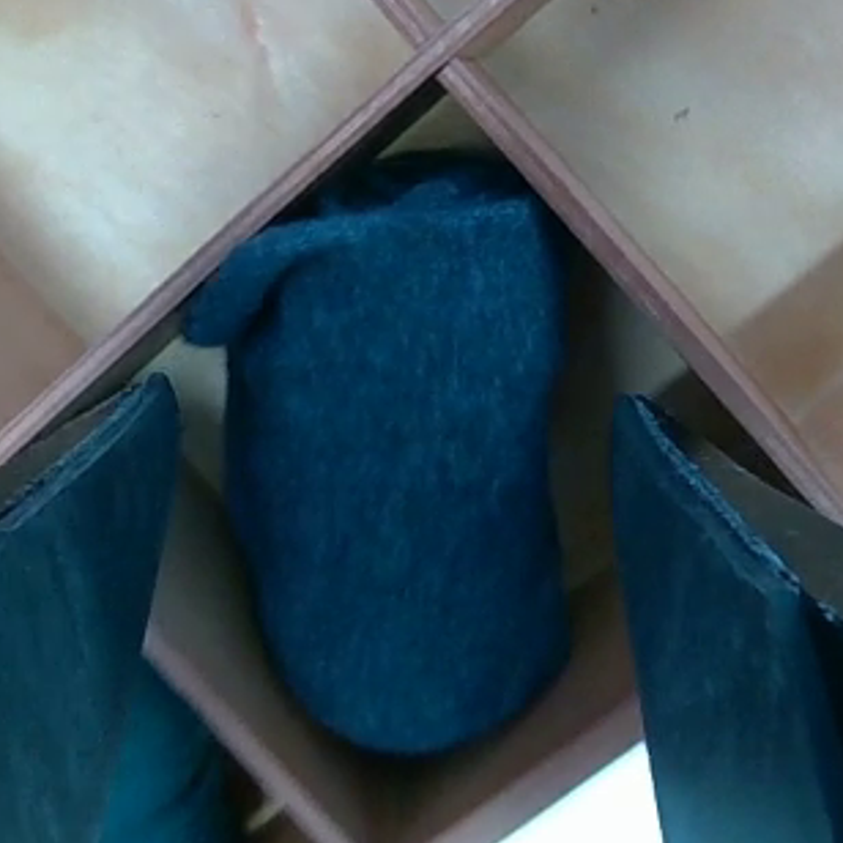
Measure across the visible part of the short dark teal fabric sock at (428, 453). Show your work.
Actual size ~ 4.5 cm
Edge pixels: (227, 457), (544, 452)
Size in the image = sqrt((544 - 227)**2 + (457 - 452)**2) = 317 px
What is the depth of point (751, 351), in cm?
18.1
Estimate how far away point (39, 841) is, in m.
0.101
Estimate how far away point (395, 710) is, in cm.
15.2
